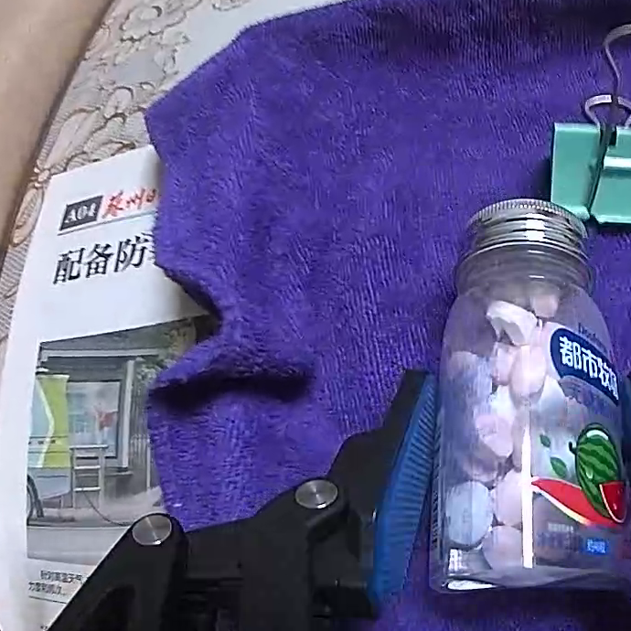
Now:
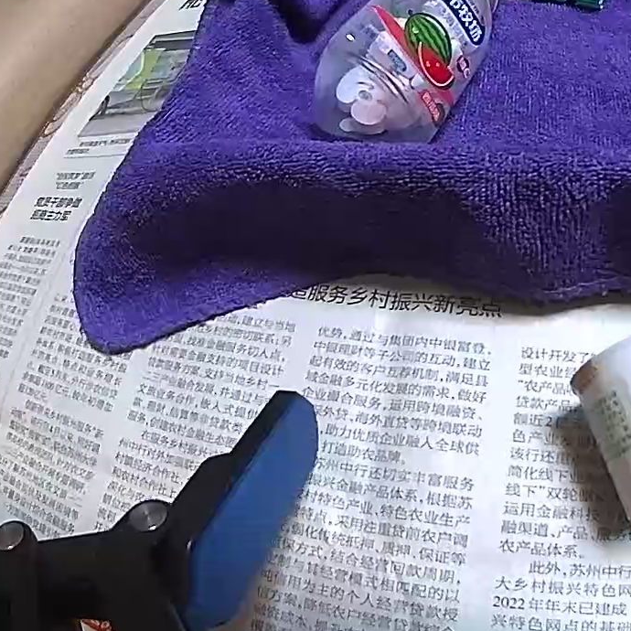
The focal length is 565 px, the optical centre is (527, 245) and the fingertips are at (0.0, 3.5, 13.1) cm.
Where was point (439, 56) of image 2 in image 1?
[617, 480]
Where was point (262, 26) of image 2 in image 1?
[267, 448]
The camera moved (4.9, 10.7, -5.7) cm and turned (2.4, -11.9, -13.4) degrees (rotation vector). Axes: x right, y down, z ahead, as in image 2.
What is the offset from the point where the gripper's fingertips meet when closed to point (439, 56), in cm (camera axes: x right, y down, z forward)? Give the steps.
Match in image 1: (617, 480)
Lens distortion: large, but it mostly cancels out here
Without the rotation = (617, 480) rotated by (-2.4, 11.9, 13.4) degrees = (680, 550)
Parallax in y = 550 − 56 = 494 px
Pixels from centre = 550 − 245 = 305 px
Depth = (focal length × move down − pixels from centre × move ahead) ÷ parallax = (565 × 10.7 − 305 × (-5.7)) ÷ 494 = (6045.5 − (-1738.5)) ÷ 494 = 7784 ÷ 494 = 15.8 cm
Right of the camera ≈ -2.6 cm
Down from the camera ≈ -5.6 cm
From the fingertips = (right, down, depth) − fingertips = (-2.6, -5.6, 15.8) − (0.0, 3.5, 13.1) = (-2.6, -9.1, 2.7) cm
Is that point where the fingertips would close? no
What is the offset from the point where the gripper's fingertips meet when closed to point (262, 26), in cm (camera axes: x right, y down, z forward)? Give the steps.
Match in image 1: (267, 448)
Lens distortion: too large to triangulate
Depth ≈ 16.3 cm
Right of the camera ≈ -8.8 cm
Down from the camera ≈ -7.3 cm
From the fingertips = (right, down, depth) − fingertips = (-8.8, -7.3, 16.3) − (0.0, 3.5, 13.1) = (-8.8, -10.8, 3.2) cm
Is that point where the fingertips would close? no
